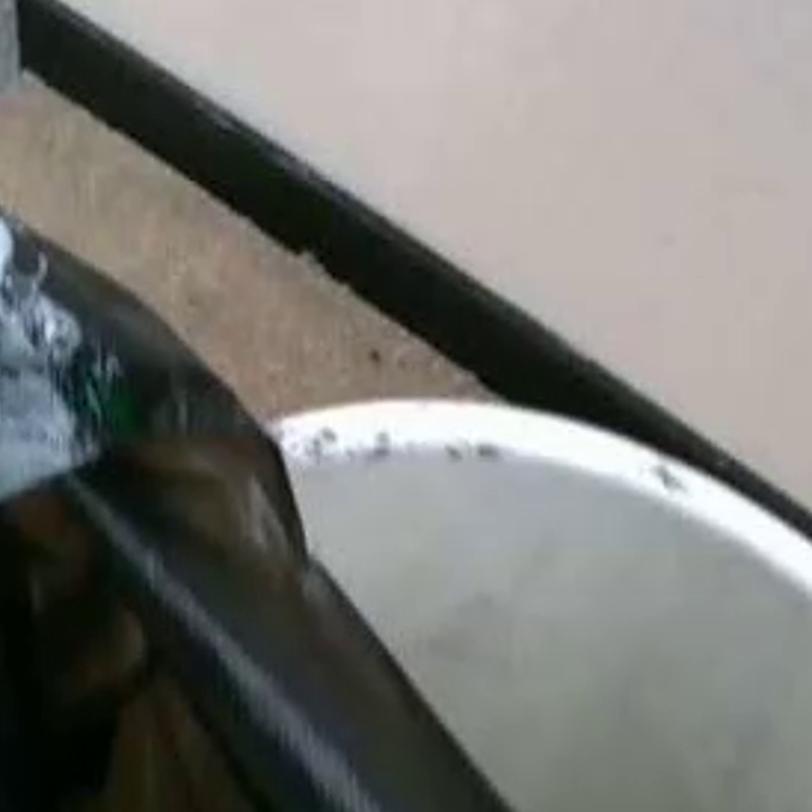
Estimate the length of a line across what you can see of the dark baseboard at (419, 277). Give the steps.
True size ≈ 5.0 cm
Edge pixels: (392, 318), (437, 252)
Size in the image = √((437 - 392)² + (318 - 252)²) = 80 px
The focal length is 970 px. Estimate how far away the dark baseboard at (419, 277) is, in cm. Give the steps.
Depth = focal length × true size / size in the image = 970 × 5.0 / 80 = 60.6 cm
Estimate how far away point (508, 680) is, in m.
0.27
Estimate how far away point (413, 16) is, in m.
0.55
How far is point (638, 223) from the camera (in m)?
0.52
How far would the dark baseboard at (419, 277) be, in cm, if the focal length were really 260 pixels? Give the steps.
Depth = focal length × true size / size in the image = 260 × 5.0 / 80 = 16.2 cm
